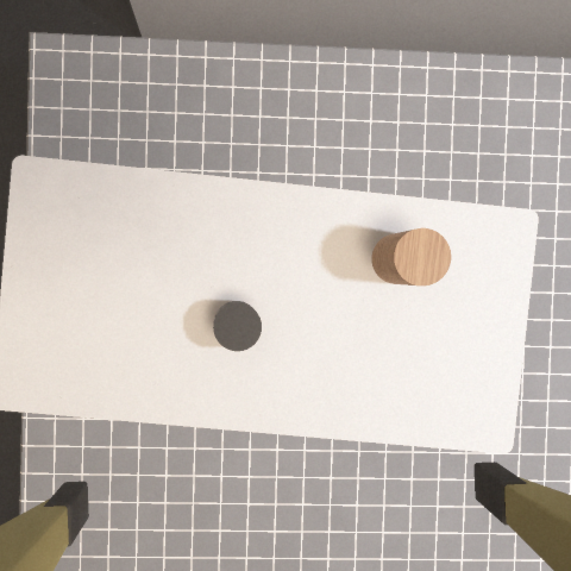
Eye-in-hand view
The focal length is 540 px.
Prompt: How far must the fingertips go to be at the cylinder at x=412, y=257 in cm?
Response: approx. 28.7 centimeters

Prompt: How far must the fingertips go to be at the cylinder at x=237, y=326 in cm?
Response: approx. 28.0 centimeters

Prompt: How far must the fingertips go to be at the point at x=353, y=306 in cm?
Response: approx. 32.4 centimeters

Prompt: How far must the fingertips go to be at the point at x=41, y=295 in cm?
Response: approx. 35.2 centimeters

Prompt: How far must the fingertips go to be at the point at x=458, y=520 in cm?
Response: approx. 39.4 centimeters

